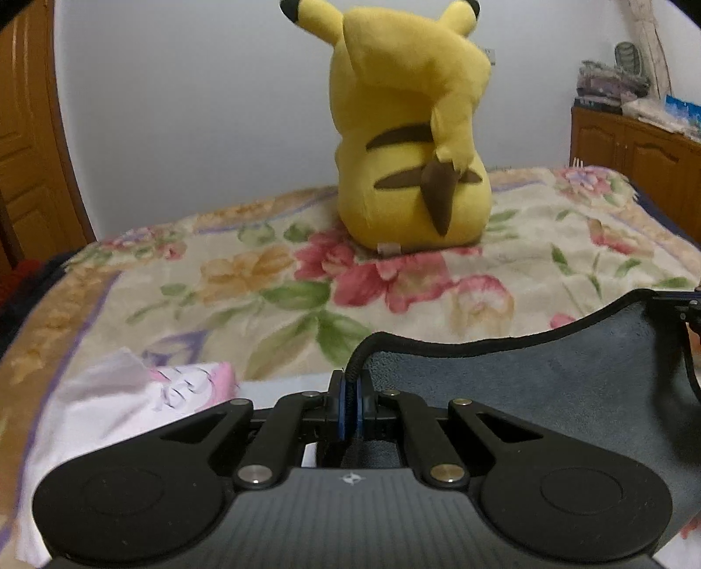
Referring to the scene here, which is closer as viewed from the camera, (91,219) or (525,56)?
(525,56)

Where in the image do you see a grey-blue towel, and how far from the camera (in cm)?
(548, 385), 19.1 cm

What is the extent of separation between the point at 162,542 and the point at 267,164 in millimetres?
1428

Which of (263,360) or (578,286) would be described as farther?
(578,286)

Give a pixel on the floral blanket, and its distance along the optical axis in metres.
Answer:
(246, 280), 0.428 metres

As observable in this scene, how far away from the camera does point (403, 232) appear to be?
407 mm

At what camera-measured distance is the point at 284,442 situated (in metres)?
0.071

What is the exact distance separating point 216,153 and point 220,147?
32 millimetres

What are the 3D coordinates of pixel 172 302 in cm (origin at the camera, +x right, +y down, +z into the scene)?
(-24.6, 0.0, 39.5)

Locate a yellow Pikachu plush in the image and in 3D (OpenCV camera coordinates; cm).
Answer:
(412,145), at (7.3, -19.7, 37.1)

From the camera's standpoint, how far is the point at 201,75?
38.79 inches

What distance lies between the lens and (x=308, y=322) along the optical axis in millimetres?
340

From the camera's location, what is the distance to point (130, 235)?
1.896 ft

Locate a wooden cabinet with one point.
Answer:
(635,145)

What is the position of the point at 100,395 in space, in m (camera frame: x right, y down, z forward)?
(-0.145, 0.053, 0.138)

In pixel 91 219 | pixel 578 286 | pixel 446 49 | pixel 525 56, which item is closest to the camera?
pixel 446 49

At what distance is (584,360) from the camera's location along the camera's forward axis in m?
0.202

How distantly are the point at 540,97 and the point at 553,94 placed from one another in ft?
0.312

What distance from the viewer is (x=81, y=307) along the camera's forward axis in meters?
0.357

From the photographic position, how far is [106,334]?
325 mm

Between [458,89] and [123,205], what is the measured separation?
1554 mm
